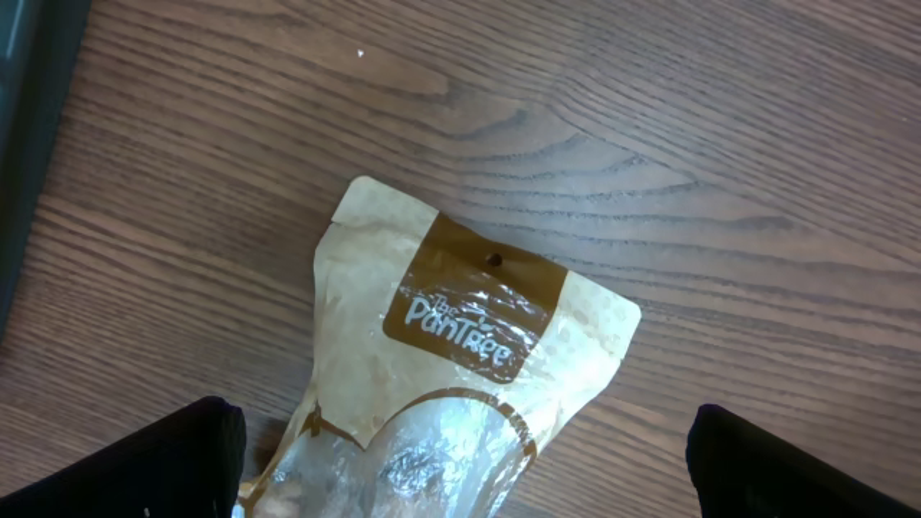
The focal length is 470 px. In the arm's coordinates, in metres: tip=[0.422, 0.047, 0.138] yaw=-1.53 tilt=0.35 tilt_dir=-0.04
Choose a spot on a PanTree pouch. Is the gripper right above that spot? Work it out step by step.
PanTree pouch: pixel (471, 338)
Spot straight below the gripper: (453, 308)
Gap right in the picture ≈ 0.008 m
Gap up in the picture ≈ -0.015 m
Picture right, in the arm's axes = (cos(yaw), sin(yaw)) = (cos(-1.53), sin(-1.53)) = (0.041, -0.999)
Picture up, in the arm's axes = (-sin(yaw), cos(yaw)) = (0.999, 0.041)
Move = gap right * picture right + gap up * picture up = 0.008 * (0.041, -0.999) + (-0.015) * (0.999, 0.041) = (-0.015, -0.009) m
New position = tip + move = (0.422, 0.047) + (-0.015, -0.009) = (0.407, 0.038) m
Distance to move = sqrt((-0.015)^2 + (-0.009)^2) = 0.017 m
Lined up (within 0.02 m)? 0.017 < 0.02, so yes
